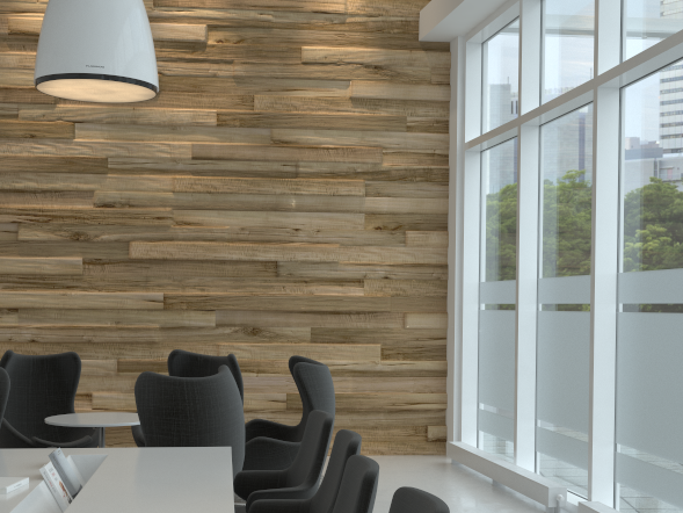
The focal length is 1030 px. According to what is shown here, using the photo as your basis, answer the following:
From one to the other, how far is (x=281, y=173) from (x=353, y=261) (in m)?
1.16

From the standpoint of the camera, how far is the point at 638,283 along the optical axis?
6.98m

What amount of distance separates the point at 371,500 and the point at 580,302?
480cm

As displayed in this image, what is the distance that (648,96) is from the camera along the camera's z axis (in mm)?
6926

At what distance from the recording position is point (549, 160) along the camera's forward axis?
343 inches

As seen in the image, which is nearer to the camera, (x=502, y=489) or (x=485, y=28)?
(x=502, y=489)

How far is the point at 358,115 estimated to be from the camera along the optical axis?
35.0ft

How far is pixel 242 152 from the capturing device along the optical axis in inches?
415

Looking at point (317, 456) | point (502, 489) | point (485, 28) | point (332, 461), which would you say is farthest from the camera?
point (485, 28)

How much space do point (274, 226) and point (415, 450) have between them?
2.74 m

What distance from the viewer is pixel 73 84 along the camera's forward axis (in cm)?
742

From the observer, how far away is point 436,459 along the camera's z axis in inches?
406

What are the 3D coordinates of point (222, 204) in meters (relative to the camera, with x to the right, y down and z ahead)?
(-1.21, -0.52, 10.54)

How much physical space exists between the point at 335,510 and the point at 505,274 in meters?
6.05

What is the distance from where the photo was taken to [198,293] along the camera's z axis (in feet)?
34.4

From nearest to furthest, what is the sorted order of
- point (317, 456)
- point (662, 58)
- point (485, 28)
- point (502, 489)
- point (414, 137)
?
point (317, 456) < point (662, 58) < point (502, 489) < point (485, 28) < point (414, 137)

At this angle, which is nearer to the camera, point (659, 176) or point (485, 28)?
point (659, 176)

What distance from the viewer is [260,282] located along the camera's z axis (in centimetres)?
1053

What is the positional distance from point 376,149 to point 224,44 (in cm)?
186

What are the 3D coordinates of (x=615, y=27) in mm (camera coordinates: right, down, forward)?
(1956, -1631, 7410)

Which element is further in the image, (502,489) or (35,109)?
(35,109)

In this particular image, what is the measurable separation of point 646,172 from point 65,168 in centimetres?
595

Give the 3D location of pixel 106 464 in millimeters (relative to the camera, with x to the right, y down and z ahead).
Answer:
(-1173, 1038, 5109)
